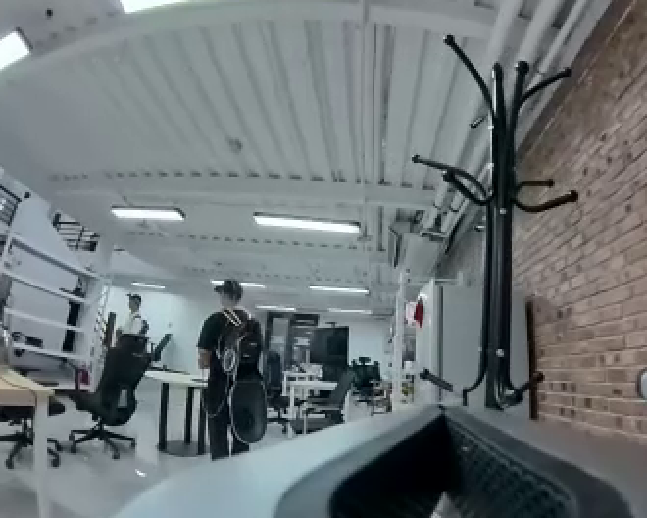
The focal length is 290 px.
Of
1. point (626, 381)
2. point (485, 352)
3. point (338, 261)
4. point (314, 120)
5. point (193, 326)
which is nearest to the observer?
point (485, 352)

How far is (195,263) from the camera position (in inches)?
204.18

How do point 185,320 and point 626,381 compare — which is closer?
point 626,381

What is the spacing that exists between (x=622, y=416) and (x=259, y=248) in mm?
4614

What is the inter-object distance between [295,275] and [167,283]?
2576 mm

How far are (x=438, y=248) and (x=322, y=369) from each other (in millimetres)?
2869

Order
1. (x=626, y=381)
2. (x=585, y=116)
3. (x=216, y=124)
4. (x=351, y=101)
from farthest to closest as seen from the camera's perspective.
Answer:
(x=216, y=124) > (x=351, y=101) > (x=585, y=116) > (x=626, y=381)

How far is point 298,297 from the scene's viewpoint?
520.6 cm

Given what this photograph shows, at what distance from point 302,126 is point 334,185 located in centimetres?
79.7

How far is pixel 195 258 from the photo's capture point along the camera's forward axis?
16.806 feet

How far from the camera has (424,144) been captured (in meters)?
2.394

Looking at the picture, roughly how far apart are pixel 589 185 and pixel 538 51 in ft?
2.448

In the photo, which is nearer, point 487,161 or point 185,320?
point 487,161

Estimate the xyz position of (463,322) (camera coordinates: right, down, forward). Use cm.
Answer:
(67.9, 32.5, 133.8)

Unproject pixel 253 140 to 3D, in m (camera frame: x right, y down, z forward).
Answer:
(-0.683, -1.085, 2.814)

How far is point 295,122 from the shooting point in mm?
2513

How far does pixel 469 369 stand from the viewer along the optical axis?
4.125ft

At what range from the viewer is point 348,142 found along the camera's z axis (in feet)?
8.559

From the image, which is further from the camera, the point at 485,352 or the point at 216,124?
the point at 216,124

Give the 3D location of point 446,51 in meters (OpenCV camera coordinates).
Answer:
(0.671, -1.342, 1.564)

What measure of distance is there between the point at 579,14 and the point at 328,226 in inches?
112.73

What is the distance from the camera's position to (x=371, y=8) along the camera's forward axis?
4.182ft

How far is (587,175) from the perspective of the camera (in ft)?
2.947
